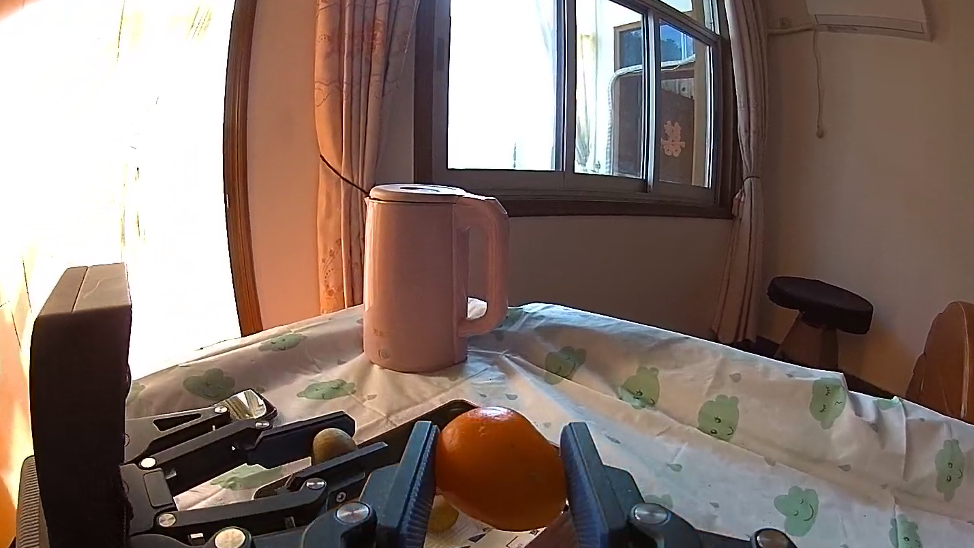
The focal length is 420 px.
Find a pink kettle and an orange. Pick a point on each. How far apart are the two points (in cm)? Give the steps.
Pink kettle: at (418, 326), depth ≈ 48.8 cm
Orange: at (497, 468), depth ≈ 10.2 cm
Gap in the image plane ≈ 9.9 cm
Depth gap = 48.8 - 10.2 = 38.6 cm
Straight-line distance = √(gap in the image plane² + depth gap²) = √(9.9² + 38.6²) = 39.8 cm
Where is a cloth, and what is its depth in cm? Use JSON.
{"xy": [732, 431], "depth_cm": 36.2}
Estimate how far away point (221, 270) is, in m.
0.978
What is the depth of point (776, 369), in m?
0.376
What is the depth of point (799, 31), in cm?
152.5
